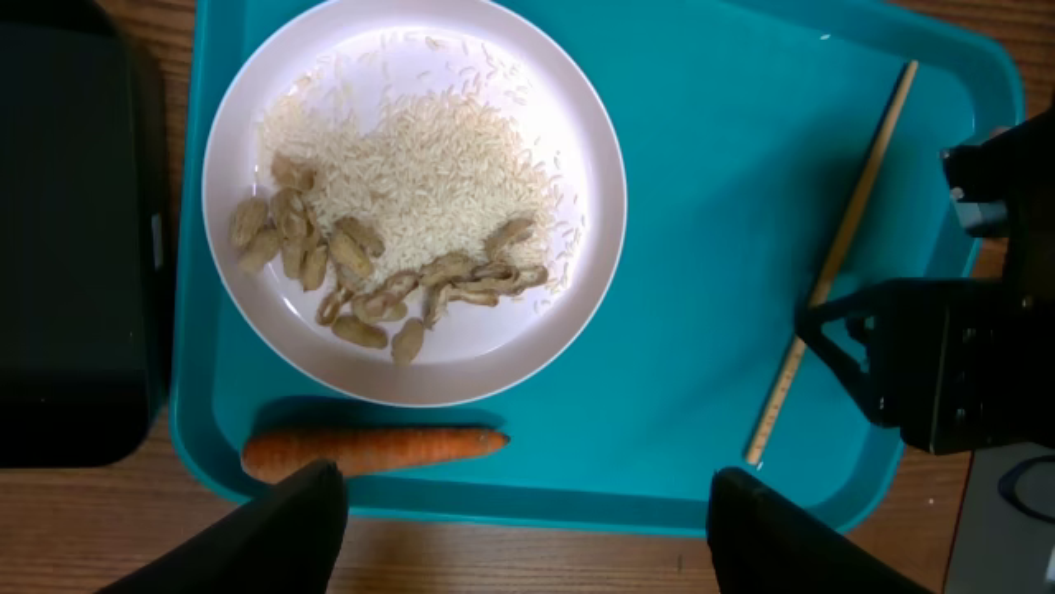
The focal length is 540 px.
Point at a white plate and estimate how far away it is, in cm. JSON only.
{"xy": [371, 43], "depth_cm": 23.3}
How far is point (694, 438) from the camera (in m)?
0.318
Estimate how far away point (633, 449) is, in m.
0.312
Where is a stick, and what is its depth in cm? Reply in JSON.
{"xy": [859, 198], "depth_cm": 29.6}
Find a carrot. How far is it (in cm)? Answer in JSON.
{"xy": [368, 451], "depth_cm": 26.5}
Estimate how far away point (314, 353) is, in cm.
25.4
